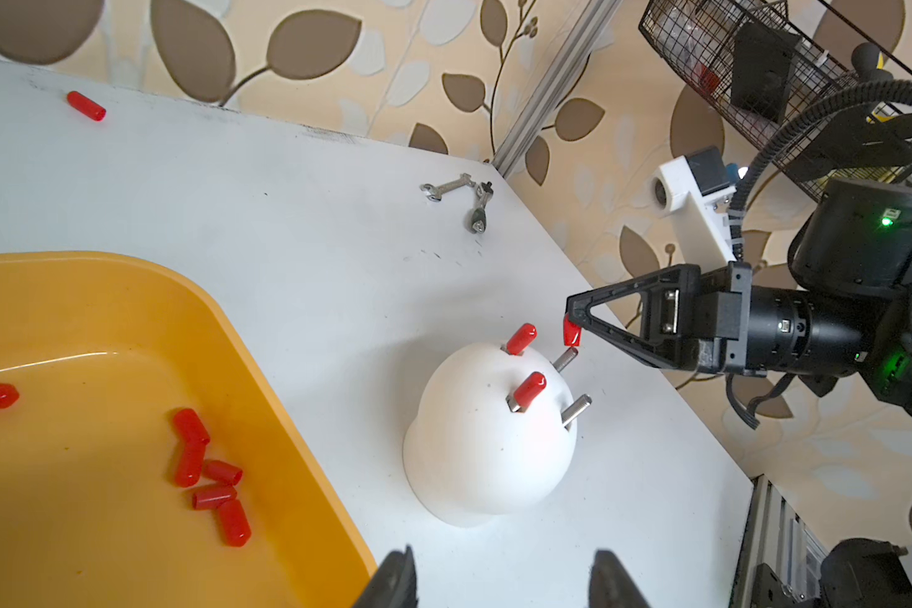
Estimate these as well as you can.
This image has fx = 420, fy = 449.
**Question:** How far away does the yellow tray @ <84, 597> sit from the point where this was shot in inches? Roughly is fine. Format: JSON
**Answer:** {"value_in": 7}

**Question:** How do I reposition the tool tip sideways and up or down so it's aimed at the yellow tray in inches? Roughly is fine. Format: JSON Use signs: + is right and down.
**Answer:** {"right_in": -7, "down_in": 4}

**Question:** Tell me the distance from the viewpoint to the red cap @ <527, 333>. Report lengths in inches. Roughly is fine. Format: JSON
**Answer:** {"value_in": 11}

